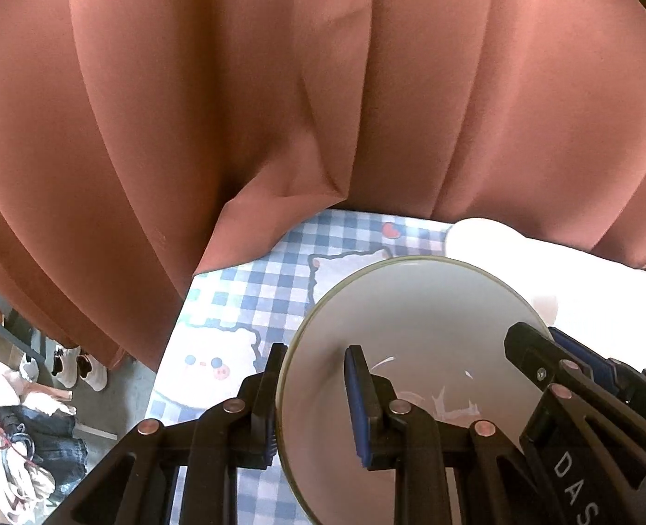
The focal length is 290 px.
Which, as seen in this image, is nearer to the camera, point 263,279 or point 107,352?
point 263,279

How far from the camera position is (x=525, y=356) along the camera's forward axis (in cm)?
9.4

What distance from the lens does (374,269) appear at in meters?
0.12

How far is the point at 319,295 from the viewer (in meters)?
0.28

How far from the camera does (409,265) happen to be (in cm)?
12.7

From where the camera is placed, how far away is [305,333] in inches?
4.13

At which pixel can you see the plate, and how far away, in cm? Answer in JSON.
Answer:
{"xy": [418, 325], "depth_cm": 13.5}

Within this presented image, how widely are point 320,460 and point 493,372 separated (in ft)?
0.31

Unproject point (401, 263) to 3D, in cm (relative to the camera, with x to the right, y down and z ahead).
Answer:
(3.6, 0.0, 12.7)

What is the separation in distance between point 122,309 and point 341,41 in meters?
0.53

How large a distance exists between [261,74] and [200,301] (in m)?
0.24

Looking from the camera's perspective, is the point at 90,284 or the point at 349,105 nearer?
the point at 349,105

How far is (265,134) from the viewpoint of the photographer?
30.9 cm

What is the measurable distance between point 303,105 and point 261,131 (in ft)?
0.23

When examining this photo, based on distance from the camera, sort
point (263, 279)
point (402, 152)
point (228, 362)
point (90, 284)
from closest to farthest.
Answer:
1. point (228, 362)
2. point (402, 152)
3. point (263, 279)
4. point (90, 284)

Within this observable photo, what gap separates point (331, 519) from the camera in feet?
0.22

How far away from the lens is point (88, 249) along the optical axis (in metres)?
0.31

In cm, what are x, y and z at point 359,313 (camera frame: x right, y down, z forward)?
(1.6, 2.3, 12.5)
